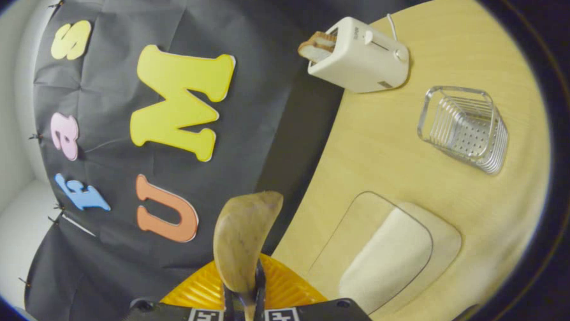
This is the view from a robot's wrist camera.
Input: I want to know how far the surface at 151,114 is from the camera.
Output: 54.8 centimeters
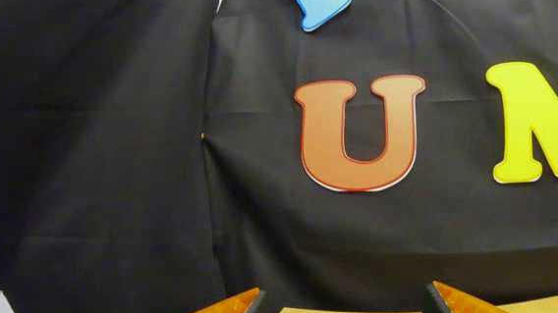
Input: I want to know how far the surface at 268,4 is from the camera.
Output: 84.3 centimeters
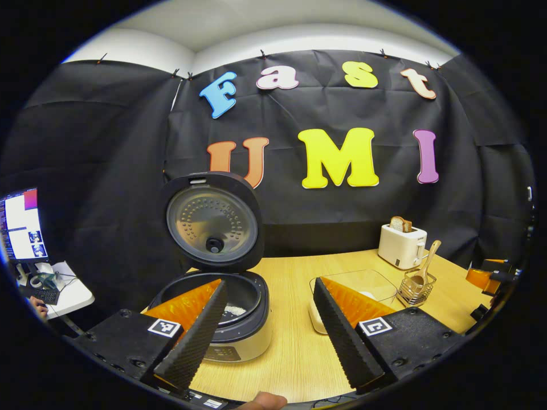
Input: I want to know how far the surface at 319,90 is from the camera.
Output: 69.1 centimeters
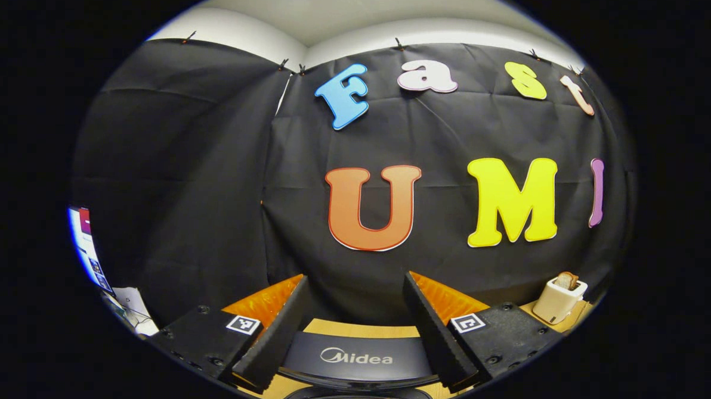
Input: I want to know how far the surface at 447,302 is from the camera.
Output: 8.7 centimeters
